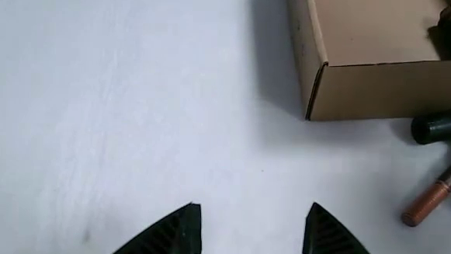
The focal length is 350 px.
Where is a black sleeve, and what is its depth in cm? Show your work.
Pixel: (439, 127)
Edge pixels: (436, 113), (442, 141)
Apparent size = sqrt((442 - 436)**2 + (141 - 113)**2) = 29 px
Physical size ~ 1.7 cm
Depth = focal length * physical size / apparent size = 350 * 1.7 / 29 = 20.5 cm
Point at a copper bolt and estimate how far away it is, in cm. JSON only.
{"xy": [435, 199], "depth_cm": 18.8}
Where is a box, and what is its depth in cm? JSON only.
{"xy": [356, 90], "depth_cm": 19.9}
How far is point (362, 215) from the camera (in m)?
0.19
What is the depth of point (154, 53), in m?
0.27
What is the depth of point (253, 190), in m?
0.20
